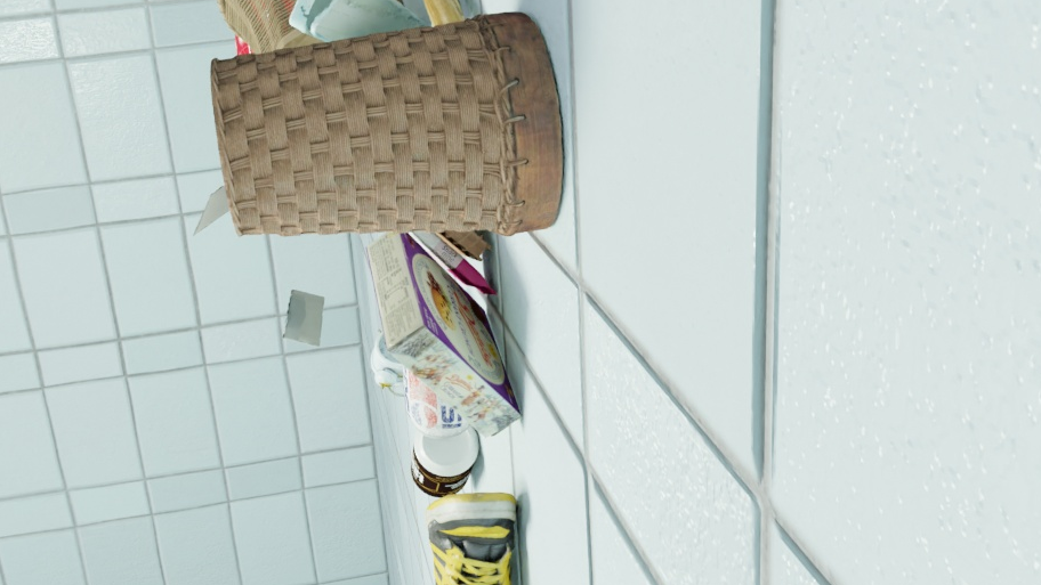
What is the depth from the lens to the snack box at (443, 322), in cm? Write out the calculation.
Opposite edges: (367, 256), (519, 418)
Real size across the view ~ 19.4 cm
Apparent size = sqrt((519 - 367)**2 + (418 - 256)**2) = 222 px
Focal length ~ 1050 px
Depth = focal length * real size / apparent size = 1050 * 19.4 / 222 = 91.8 cm
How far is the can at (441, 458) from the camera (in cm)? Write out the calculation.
Opposite edges: (445, 435), (444, 496)
Real size across the view ~ 7.0 cm
Apparent size = sqrt((445 - 444)**2 + (496 - 435)**2) = 61 px
Depth = focal length * real size / apparent size = 1050 * 7.0 / 61 = 120.5 cm
